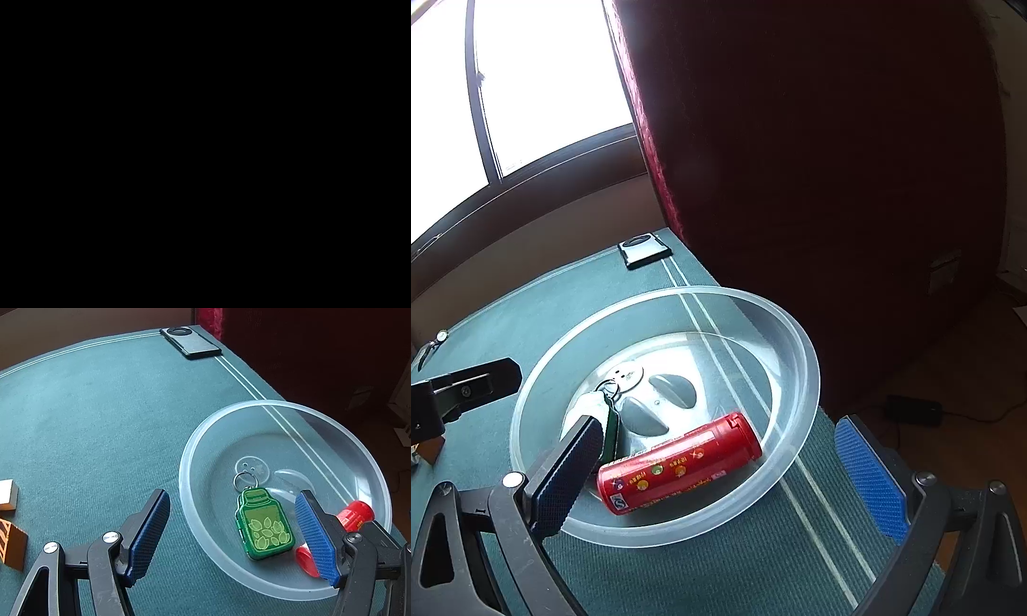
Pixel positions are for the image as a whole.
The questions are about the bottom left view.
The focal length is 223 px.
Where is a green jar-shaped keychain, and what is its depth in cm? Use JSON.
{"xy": [264, 524], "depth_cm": 17.6}
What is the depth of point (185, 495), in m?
0.167
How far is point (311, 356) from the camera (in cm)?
65.8
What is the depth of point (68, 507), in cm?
16.6
